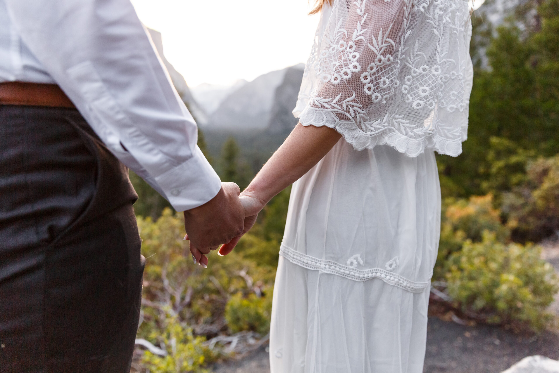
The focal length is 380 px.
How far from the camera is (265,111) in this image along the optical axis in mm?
28516

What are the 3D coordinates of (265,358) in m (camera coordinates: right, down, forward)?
(-0.11, 1.35, 2.97)

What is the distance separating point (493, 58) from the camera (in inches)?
325

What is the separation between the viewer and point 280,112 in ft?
83.7

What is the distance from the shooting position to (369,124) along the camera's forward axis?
1031mm

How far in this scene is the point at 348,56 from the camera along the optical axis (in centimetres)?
97

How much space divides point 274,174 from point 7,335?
703 mm

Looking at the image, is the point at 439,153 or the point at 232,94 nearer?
the point at 439,153

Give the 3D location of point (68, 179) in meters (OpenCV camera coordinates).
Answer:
(-0.42, -0.01, 0.75)

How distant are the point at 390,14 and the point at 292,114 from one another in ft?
1.53

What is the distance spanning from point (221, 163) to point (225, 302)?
17.9 m

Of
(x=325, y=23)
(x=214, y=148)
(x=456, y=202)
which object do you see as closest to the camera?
(x=325, y=23)

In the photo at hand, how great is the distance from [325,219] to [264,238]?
365 inches

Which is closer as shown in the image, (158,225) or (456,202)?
(158,225)

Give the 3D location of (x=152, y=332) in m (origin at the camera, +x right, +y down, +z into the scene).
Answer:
(-0.99, 1.14, 2.94)

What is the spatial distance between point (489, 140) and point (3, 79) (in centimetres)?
919

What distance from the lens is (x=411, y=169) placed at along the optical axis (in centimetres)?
115

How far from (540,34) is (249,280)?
7717mm

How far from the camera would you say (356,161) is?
3.72 ft

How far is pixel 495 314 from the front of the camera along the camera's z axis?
3.36 meters

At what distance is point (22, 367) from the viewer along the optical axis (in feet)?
2.47

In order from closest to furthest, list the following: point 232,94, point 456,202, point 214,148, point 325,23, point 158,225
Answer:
point 325,23 < point 158,225 < point 456,202 < point 214,148 < point 232,94

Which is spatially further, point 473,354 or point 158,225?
point 158,225
